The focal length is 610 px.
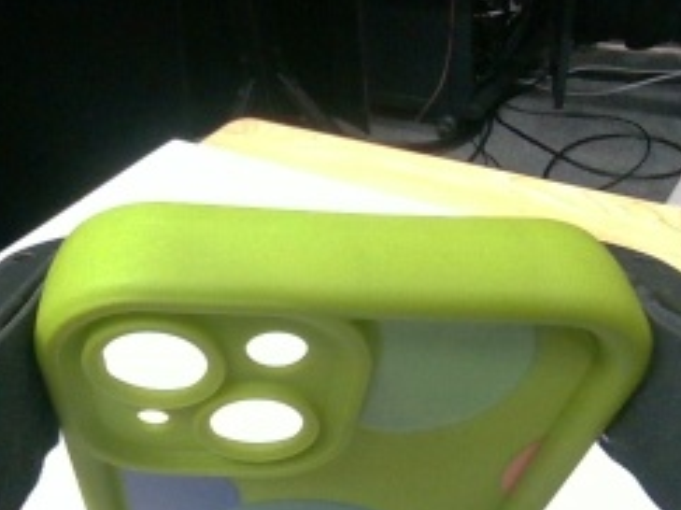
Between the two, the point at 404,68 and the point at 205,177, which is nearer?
the point at 205,177

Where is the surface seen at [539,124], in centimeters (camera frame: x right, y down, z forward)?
(55.7, -37.3, 181.3)

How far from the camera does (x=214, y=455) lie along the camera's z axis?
8.2cm

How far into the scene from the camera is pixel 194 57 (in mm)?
1461

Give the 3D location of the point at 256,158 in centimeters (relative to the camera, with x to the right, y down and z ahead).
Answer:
(-8.0, -9.1, 56.4)

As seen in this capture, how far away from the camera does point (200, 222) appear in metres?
0.070

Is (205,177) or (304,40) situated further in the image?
(304,40)

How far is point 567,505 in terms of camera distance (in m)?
0.287

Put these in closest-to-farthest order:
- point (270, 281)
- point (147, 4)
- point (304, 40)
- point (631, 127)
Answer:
point (270, 281) < point (147, 4) < point (304, 40) < point (631, 127)

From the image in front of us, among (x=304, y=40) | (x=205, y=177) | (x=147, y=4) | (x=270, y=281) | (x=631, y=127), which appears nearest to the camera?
(x=270, y=281)

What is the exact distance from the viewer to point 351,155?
586mm

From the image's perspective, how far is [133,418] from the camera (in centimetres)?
7.7

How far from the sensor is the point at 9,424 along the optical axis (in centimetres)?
6.7

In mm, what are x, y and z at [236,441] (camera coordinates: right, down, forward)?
(-14, 25, 81)

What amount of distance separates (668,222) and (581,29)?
1.897 meters

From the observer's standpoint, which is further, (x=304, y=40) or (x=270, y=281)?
(x=304, y=40)

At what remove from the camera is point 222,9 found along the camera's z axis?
1.478 meters

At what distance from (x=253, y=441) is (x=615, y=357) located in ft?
0.149

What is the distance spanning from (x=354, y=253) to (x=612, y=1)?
89.34 inches

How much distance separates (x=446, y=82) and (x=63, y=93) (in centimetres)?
98.0

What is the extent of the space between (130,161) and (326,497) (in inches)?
55.29

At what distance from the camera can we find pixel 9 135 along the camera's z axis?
1065 mm
